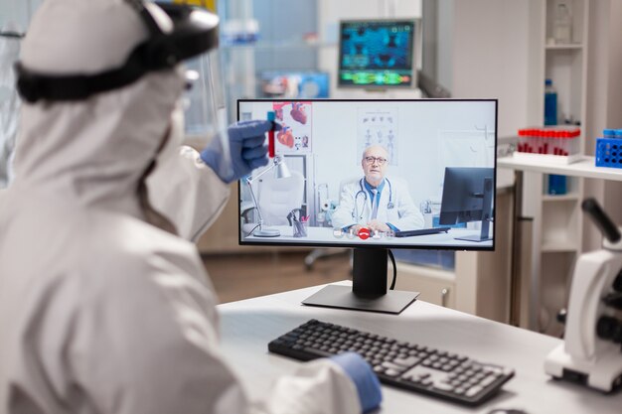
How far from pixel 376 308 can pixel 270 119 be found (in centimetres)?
49

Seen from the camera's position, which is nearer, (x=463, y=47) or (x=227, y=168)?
(x=227, y=168)

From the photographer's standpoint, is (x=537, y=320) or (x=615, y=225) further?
(x=537, y=320)

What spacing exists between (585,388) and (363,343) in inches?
15.9

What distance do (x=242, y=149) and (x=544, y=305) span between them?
215 centimetres

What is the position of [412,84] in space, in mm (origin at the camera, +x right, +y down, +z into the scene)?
(423, -508, 3230)

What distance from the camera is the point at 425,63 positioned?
3412mm

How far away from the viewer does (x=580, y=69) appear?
323cm

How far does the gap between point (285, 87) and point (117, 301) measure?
161 inches

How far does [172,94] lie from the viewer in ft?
3.45

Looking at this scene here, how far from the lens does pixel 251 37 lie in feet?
15.2

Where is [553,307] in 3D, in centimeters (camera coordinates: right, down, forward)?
(108, 45, 347)

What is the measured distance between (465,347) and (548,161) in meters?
1.42

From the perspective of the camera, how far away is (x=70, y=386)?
3.08 ft

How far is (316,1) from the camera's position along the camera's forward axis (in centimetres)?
523

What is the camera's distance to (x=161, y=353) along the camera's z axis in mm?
891

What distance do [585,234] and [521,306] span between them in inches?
17.9

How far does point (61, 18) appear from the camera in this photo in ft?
3.26

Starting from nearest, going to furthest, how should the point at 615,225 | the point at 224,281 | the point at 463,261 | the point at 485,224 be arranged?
the point at 615,225 → the point at 485,224 → the point at 463,261 → the point at 224,281

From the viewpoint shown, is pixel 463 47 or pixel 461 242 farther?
pixel 463 47

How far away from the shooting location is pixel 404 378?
1346mm

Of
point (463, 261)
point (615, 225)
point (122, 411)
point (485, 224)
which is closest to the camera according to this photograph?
point (122, 411)

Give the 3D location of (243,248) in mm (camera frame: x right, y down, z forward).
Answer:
(-416, 259, 4820)
